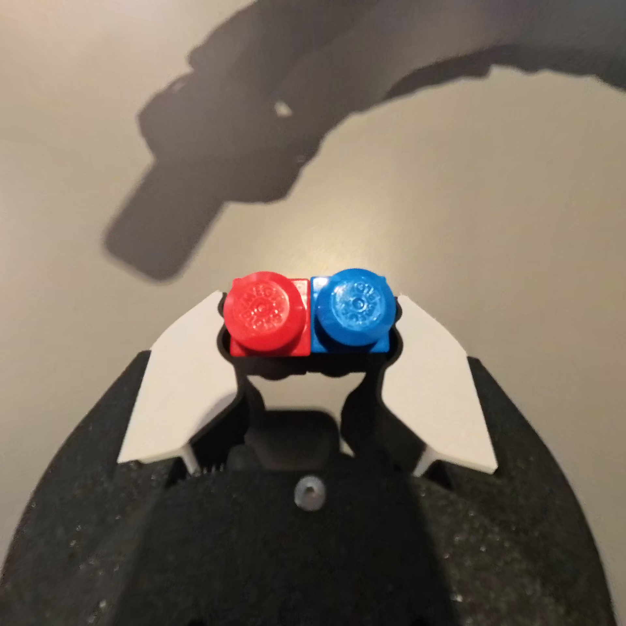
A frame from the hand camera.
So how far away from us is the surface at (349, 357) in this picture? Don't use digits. one hundred forty millimetres
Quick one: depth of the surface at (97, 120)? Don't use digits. one hundred fifty-nine millimetres
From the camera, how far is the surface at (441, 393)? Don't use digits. seventy-five millimetres
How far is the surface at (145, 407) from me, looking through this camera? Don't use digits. sixty-eight millimetres
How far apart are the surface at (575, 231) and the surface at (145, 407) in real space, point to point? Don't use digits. two hundred twenty-three millimetres
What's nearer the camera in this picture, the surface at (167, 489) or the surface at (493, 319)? the surface at (167, 489)
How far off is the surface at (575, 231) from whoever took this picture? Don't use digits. one hundred fifty-one millimetres
